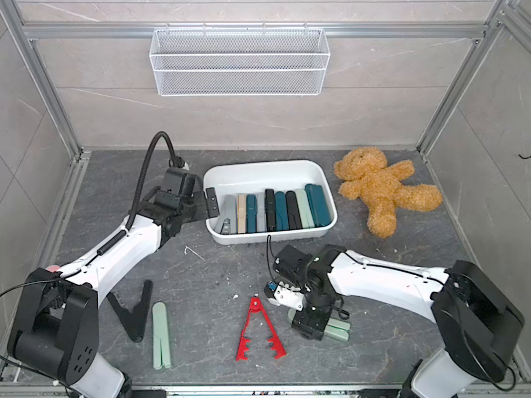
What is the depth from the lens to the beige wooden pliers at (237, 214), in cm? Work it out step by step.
Actual size ≈ 11.3 cm
Opposite edges: (237, 195), (237, 233)
Size in pixels = 233 - 195 = 38 px
Focal length ≈ 370 px
Distance from the camera = focal length * actual size / size in pixels = 370 * 11.3 / 38 = 110.0 cm
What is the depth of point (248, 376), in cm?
79.8
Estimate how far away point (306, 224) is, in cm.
101.3
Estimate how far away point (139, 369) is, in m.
0.807
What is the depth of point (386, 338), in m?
0.851
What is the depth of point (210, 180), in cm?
108.7
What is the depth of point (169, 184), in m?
0.691
